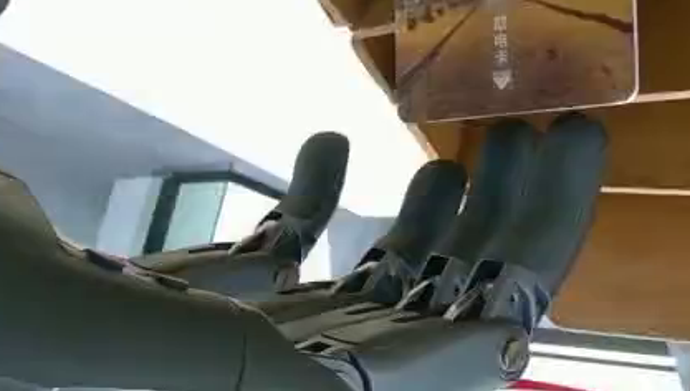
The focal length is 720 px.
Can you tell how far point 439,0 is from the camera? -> ~146 mm
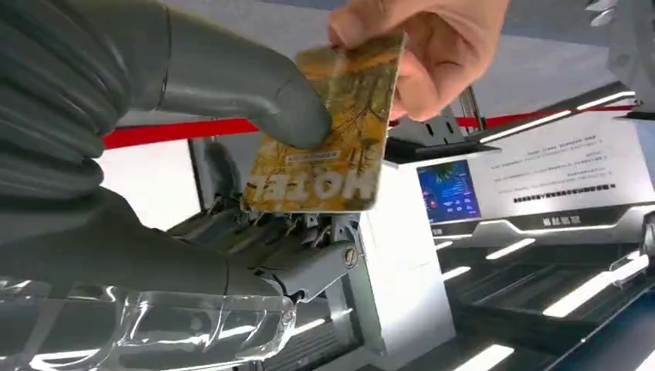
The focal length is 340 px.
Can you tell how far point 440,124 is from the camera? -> ~1291 mm
